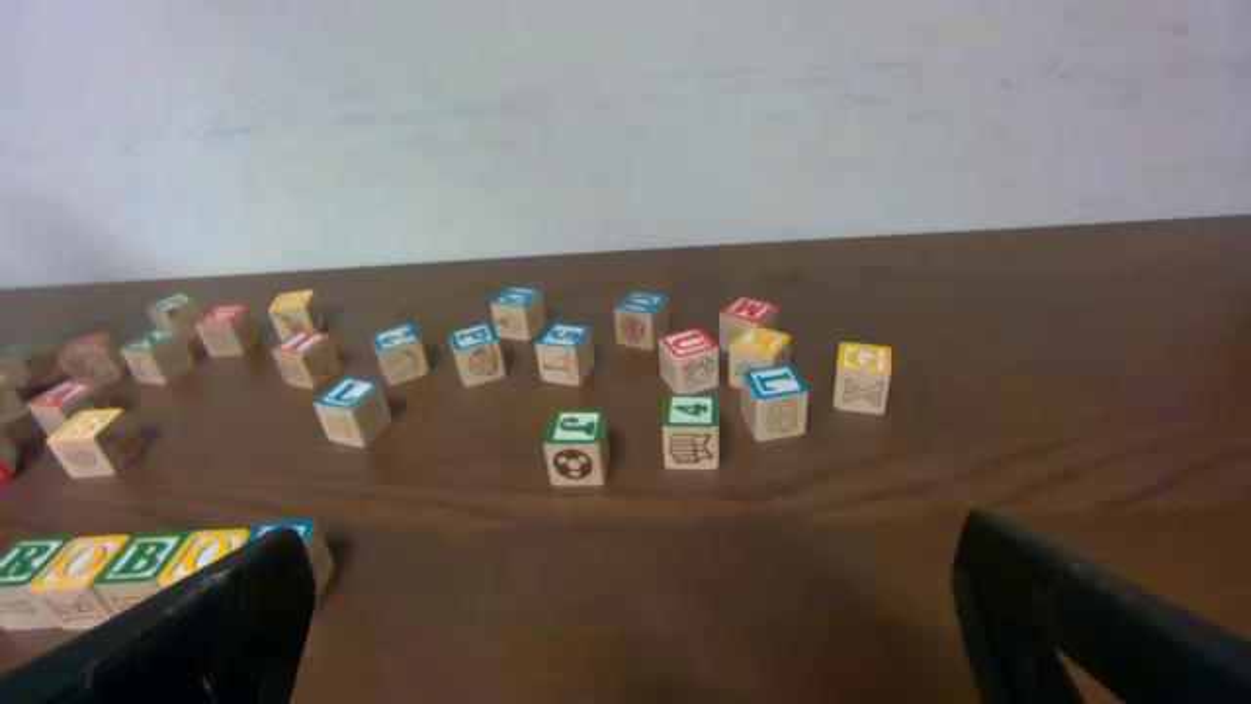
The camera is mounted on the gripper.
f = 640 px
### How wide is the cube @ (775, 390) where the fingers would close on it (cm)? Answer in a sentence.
Measured across, the cube @ (775, 390) comes to 3.7cm.

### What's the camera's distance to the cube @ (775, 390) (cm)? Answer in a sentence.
The depth of the cube @ (775, 390) is 35.8cm.

